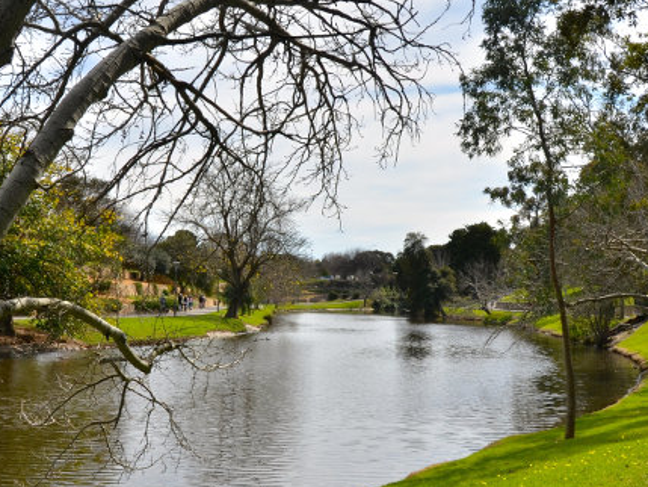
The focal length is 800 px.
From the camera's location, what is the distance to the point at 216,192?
19.9ft

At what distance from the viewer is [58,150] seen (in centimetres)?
428

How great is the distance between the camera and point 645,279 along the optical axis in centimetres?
3280

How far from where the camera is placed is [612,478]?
11143mm

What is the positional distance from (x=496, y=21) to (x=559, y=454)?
833cm

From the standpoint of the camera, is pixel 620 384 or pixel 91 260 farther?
pixel 620 384

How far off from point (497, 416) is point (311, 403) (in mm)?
5651

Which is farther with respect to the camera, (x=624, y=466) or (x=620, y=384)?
(x=620, y=384)

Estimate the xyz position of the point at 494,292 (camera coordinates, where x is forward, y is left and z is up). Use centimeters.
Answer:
(2932, -604, -176)

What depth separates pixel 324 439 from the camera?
19907 mm

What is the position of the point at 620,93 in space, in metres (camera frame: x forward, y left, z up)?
(14.65, -5.17, 2.65)

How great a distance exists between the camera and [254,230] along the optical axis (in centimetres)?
643

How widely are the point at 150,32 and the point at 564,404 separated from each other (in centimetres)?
2504

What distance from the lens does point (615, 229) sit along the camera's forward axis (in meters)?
27.5

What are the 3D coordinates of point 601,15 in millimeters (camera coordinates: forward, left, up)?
(10914, -3623, 2991)

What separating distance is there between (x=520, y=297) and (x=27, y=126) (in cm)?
2108

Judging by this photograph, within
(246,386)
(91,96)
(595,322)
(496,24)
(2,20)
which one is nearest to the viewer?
(2,20)

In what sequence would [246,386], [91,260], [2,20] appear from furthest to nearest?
[246,386] → [91,260] → [2,20]

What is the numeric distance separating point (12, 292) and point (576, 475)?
1008 cm

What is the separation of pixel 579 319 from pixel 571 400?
28.5 metres

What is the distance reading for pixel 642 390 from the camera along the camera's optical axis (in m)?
25.2

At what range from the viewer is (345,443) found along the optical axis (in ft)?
64.2

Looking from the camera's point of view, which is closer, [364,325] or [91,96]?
[91,96]
